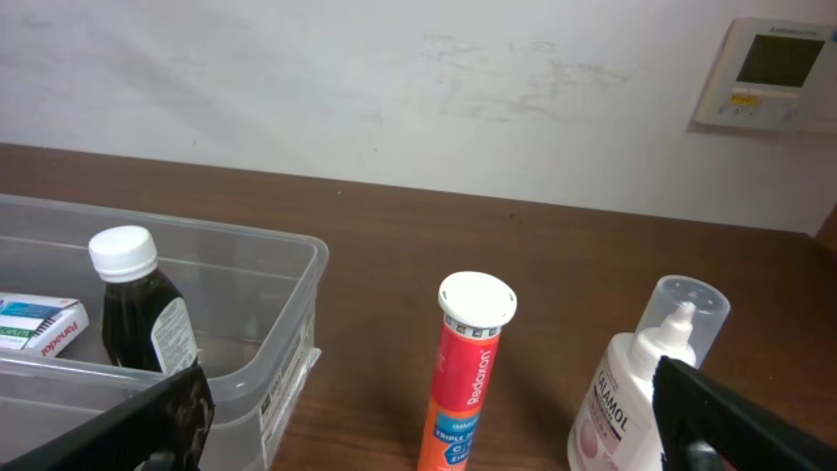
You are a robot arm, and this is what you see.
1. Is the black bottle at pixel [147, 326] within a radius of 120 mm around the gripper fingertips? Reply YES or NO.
NO
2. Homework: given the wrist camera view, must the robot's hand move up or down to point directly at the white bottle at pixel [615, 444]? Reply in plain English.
Down, in the camera frame.
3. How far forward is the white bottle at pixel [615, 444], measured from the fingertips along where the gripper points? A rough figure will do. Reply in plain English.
Still 82 mm.
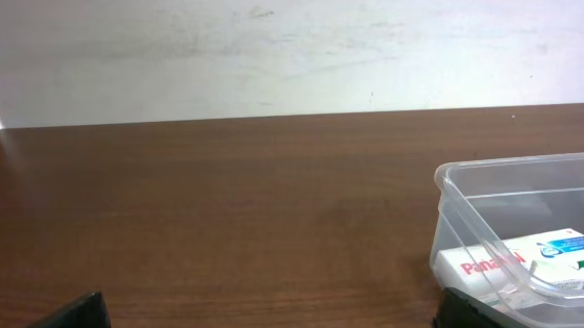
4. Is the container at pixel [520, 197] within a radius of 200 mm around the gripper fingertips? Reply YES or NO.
NO
